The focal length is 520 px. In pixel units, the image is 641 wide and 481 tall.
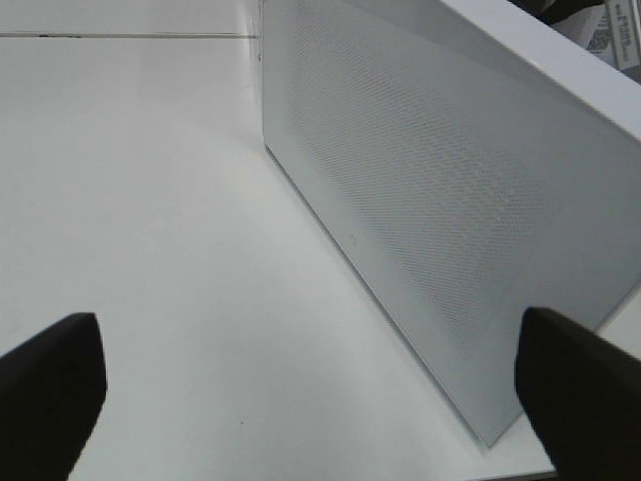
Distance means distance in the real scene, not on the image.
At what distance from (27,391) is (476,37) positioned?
0.227 meters

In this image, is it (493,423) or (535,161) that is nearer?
(535,161)

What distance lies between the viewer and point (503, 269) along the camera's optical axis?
28.1cm

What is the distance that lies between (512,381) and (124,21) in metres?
0.647

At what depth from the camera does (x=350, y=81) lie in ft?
1.138

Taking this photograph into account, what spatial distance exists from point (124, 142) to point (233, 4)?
1.030 ft

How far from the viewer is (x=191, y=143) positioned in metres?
0.545

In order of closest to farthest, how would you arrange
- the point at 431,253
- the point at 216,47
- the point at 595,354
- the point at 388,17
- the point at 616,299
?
the point at 595,354, the point at 616,299, the point at 388,17, the point at 431,253, the point at 216,47

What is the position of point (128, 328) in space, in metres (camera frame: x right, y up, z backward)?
(-0.148, -0.068, -0.409)

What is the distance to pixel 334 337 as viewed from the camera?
16.33 inches

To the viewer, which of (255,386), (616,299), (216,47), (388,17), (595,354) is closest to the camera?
(595,354)

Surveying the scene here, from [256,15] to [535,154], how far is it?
58.6 centimetres

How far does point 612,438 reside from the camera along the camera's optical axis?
0.298ft

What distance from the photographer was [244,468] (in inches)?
13.85

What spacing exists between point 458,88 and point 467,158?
0.037 meters

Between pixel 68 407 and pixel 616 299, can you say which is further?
pixel 616 299

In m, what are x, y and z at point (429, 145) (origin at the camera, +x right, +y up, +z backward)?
(0.062, 0.054, -0.297)

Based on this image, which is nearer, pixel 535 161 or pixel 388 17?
pixel 535 161

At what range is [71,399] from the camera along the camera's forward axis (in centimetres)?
10.6

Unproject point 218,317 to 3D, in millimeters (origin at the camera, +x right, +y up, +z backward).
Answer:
(-81, -61, -420)

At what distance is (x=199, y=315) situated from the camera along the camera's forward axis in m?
0.420

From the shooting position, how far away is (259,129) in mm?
566

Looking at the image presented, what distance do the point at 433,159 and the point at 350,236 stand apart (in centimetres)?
15.4
